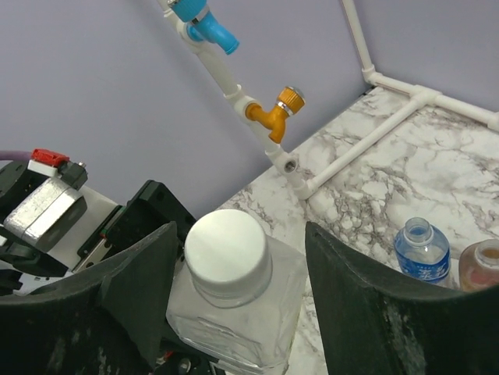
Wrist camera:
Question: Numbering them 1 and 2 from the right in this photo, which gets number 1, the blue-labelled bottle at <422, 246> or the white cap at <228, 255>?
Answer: The blue-labelled bottle

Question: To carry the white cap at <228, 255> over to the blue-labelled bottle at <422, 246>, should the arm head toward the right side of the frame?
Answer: Yes

